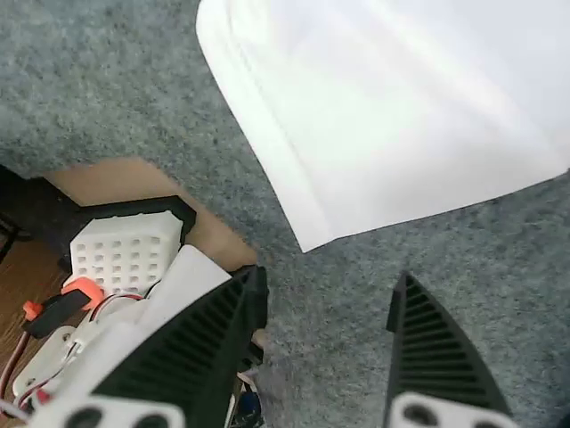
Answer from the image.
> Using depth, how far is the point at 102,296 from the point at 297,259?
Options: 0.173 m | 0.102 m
0.102 m
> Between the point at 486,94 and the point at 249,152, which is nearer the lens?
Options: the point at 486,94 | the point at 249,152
the point at 486,94
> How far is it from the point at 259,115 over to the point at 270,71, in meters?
0.018 m
